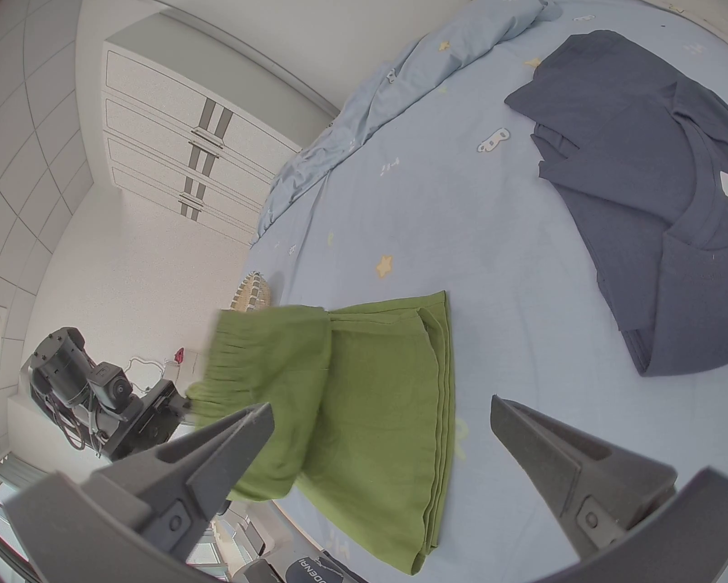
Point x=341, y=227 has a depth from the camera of 0.51 m.
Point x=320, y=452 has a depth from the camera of 0.27 m.
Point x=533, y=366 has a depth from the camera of 0.16 m.
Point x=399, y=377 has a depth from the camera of 0.24 m.
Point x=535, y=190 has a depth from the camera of 0.20 m.
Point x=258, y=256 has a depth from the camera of 1.11 m.
